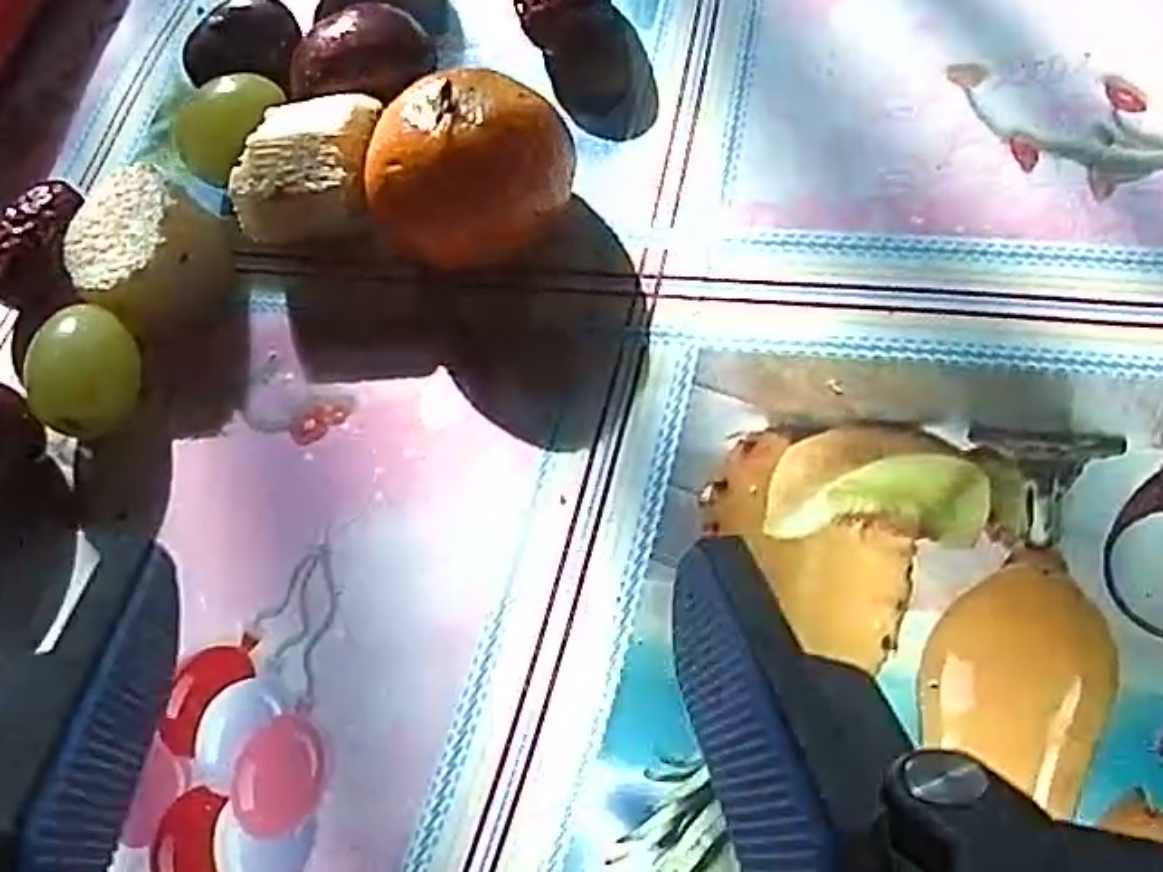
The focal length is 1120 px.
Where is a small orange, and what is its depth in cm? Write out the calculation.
Position in the image: (467, 174)
Endpoints: (366, 168), (574, 168)
Size in the image = 574 - 366 = 208 px
Physical size: about 3.5 cm
Depth = focal length * physical size / size in the image = 1120 * 3.5 / 208 = 18.8 cm
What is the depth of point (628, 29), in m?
0.222
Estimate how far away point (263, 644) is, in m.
0.173
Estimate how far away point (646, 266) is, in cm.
18.8
